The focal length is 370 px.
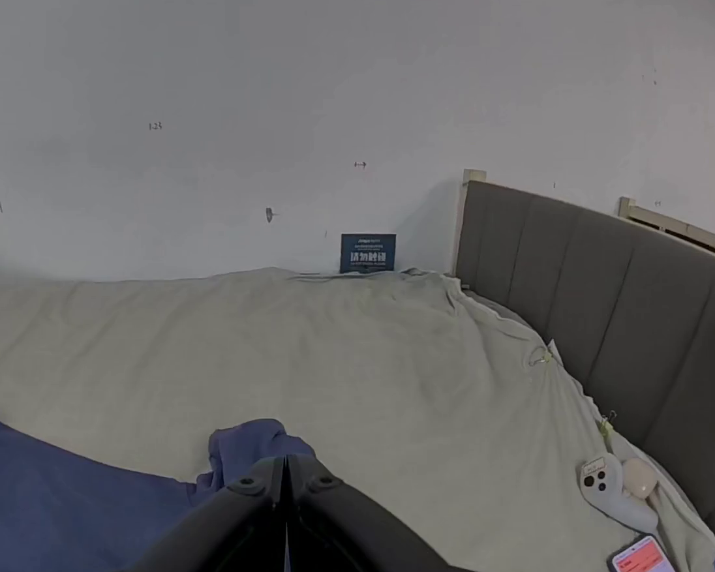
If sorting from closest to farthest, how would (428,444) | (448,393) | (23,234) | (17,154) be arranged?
(428,444) < (448,393) < (17,154) < (23,234)

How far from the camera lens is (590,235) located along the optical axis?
1.945 ft

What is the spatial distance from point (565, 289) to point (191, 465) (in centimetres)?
69.3

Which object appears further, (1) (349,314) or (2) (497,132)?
(2) (497,132)

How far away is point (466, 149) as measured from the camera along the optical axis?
1.145 metres

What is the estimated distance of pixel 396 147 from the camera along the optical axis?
43.25 inches

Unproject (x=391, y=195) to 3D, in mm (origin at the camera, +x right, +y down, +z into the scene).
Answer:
(112, -281, 1149)

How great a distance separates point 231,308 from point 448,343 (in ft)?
1.607

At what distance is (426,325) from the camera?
797 mm

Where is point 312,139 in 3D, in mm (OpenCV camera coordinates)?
(-123, -435, 1039)

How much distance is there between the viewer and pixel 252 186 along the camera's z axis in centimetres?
104.6

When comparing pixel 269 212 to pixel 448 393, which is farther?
pixel 269 212

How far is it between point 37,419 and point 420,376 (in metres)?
0.629

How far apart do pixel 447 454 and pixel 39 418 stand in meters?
0.601

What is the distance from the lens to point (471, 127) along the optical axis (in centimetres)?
112.3

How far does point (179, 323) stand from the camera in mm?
736

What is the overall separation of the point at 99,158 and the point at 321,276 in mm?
796

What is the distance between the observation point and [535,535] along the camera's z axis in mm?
335

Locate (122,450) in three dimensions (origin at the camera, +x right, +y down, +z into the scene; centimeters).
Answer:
(-30.3, 22.0, 38.9)

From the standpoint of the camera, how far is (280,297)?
2.995ft

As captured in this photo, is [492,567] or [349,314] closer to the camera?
[492,567]

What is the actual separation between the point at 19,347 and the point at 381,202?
1.056 meters

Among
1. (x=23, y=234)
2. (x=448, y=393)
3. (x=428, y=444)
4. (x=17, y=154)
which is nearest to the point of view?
(x=428, y=444)
